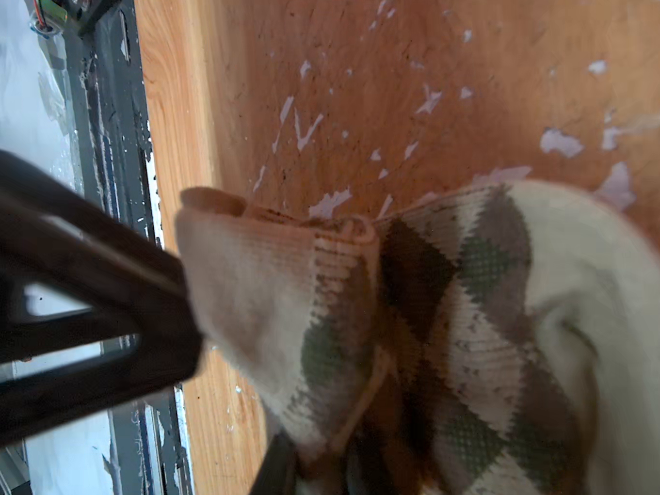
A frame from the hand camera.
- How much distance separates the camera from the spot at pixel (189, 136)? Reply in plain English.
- Relative to the camera, the spot at pixel (189, 136) sits at a depth of 0.174 m.
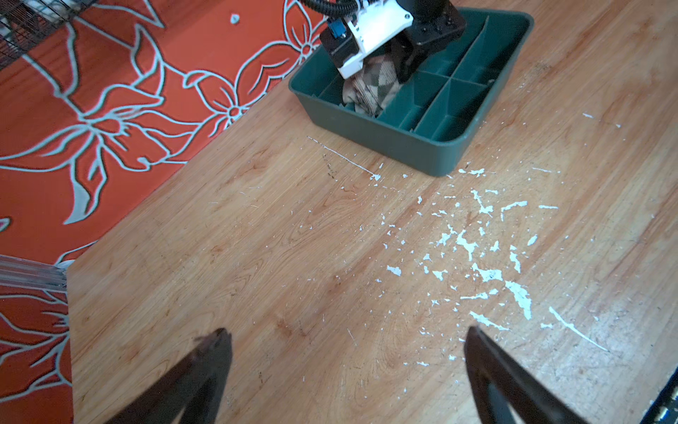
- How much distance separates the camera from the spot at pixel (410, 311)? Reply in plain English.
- Relative to the camera, the spot at pixel (410, 311) sits at a depth of 0.285 m.
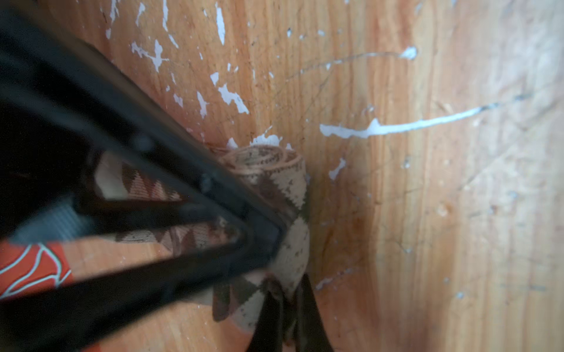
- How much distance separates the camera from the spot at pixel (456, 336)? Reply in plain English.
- Relative to the camera, the spot at pixel (456, 336) sits at a depth of 0.077 m.
